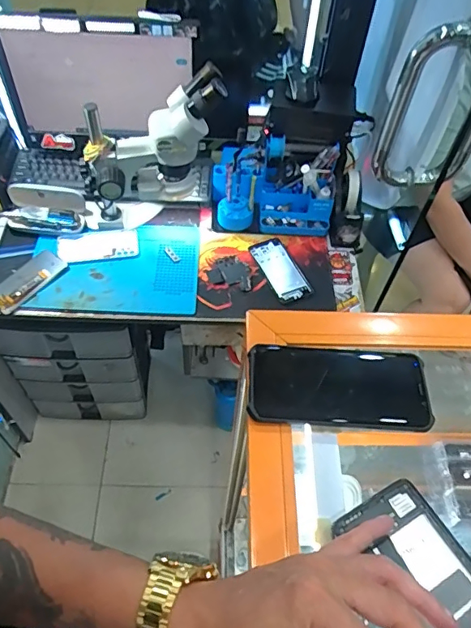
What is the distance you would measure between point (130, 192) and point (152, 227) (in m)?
0.086

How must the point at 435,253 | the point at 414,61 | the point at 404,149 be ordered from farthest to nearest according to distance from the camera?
the point at 435,253, the point at 404,149, the point at 414,61

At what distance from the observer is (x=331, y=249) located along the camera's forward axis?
3.430 feet

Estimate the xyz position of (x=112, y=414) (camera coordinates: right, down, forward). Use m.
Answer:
(-0.382, 0.311, 1.496)

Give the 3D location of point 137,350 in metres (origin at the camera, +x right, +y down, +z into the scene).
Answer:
(-0.254, 0.094, 1.256)

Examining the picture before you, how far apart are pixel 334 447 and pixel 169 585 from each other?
17.0 centimetres

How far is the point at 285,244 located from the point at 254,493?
75.0cm

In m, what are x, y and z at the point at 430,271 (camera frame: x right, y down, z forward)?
(0.513, -0.112, 1.324)

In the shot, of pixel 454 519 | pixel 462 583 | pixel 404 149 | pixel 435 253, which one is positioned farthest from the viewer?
pixel 435 253

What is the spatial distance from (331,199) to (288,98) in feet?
0.710

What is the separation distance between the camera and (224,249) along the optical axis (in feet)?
3.372

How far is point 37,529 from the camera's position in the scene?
337 millimetres

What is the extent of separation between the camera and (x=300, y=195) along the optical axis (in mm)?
1064

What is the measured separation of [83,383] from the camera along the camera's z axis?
1344 mm

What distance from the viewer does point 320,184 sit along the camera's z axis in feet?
3.414

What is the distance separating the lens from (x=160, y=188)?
973mm

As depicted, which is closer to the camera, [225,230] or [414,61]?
[414,61]

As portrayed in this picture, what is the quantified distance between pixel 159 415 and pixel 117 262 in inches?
34.58

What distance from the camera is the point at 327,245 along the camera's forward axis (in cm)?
104.8

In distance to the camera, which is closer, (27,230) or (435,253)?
(27,230)

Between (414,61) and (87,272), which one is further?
(87,272)

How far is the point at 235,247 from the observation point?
3.400 ft

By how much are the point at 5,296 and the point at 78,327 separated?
0.733ft
